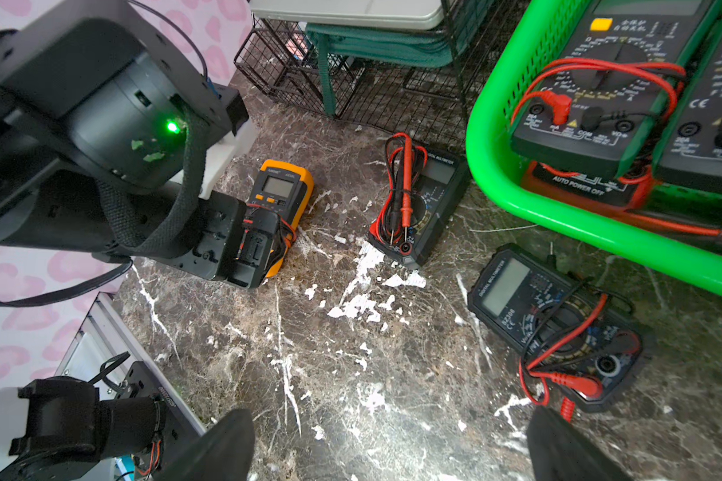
**Question:** Direction check: does moving the black multimeter at column 637, row 25 to the orange multimeter at column 282, row 191 mean going left or right in the image?
**Answer:** left

**Question:** Is the orange multimeter at column 282, row 191 to the left or right of the green basket at column 497, row 104 in the image?
**Answer:** left

**Question:** In the image, should the green basket at column 497, row 104 move up or down to reach the orange multimeter at column 282, row 191?
**Answer:** down

**Question:** is the green basket at column 497, row 104 down or up from the black multimeter at column 637, row 25 in the frame
**Answer:** down

**Question:** Measured from the camera, is the green basket at column 497, row 104 farther or closer than the orange multimeter at column 282, row 191?
**Answer:** closer

**Question:** From where the camera sits, is the black multimeter at column 637, row 25 closer or farther than the orange multimeter at column 282, row 191?
**Answer:** closer

